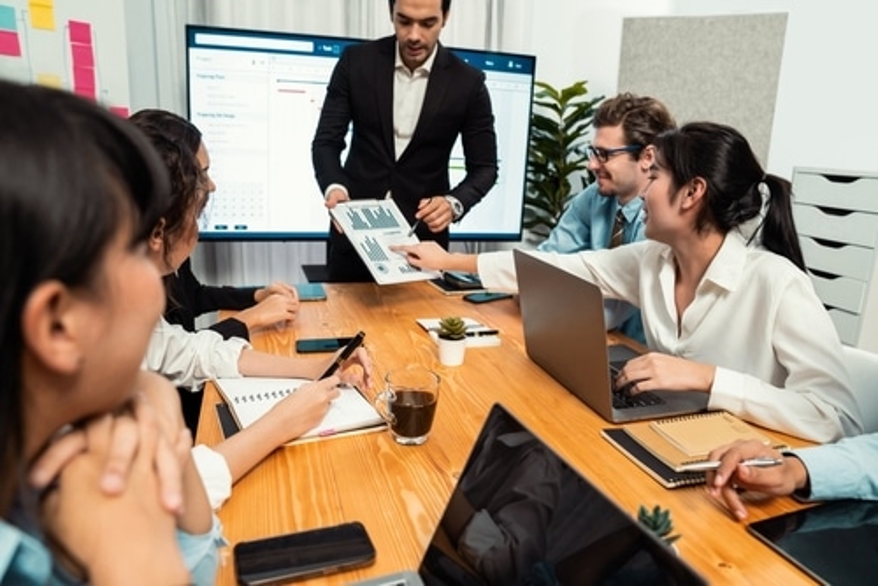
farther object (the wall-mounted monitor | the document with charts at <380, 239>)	The wall-mounted monitor
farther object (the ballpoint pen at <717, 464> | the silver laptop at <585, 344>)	The silver laptop
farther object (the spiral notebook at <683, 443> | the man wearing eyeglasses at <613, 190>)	The man wearing eyeglasses
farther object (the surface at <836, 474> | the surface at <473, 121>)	The surface at <473, 121>
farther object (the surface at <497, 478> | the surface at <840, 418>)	The surface at <840, 418>
